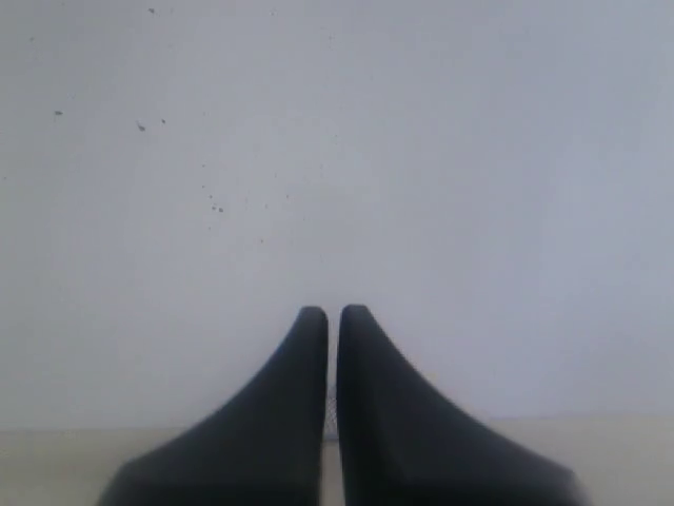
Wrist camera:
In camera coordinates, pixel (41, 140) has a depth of 23.8 inches.
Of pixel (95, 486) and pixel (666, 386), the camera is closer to pixel (95, 486).
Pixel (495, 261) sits 30.6 inches from the camera.
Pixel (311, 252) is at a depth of 28.7 inches.
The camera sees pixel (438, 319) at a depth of 31.2 inches.
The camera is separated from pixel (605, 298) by 32.8 inches.
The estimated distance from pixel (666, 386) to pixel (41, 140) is 40.5 inches.
